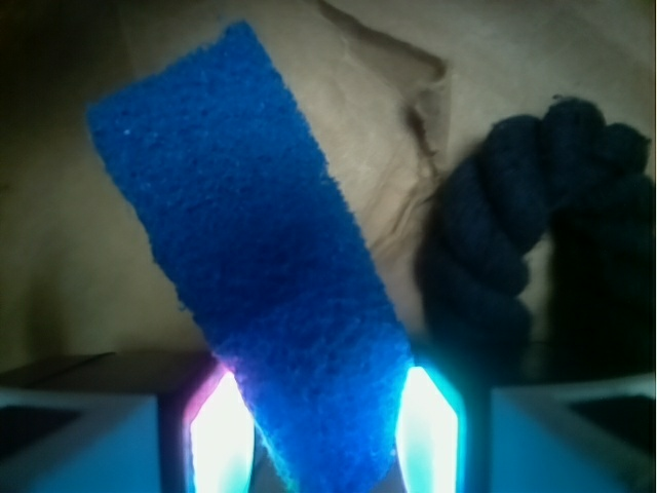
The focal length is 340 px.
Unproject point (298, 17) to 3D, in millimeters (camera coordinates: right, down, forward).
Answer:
(-3, -57, 80)

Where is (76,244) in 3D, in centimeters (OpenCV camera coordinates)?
(-6.1, -0.2, 8.5)

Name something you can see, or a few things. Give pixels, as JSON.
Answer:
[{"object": "dark navy rope", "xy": [513, 236]}, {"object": "blue sponge", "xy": [267, 256]}]

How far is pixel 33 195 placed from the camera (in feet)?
0.277

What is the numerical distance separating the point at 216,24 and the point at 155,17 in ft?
0.054

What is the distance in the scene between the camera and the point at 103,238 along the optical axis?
0.085 m

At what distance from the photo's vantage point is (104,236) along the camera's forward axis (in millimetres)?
85

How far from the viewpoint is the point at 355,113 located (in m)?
0.083

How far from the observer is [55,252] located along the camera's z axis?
3.35 inches

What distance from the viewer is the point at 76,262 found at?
85mm

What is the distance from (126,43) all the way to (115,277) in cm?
6.1

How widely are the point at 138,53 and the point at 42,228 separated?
52 millimetres

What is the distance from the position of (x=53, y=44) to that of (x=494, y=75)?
0.115 m

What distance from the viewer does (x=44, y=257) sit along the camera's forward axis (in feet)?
0.280

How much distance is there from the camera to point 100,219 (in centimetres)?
8.5
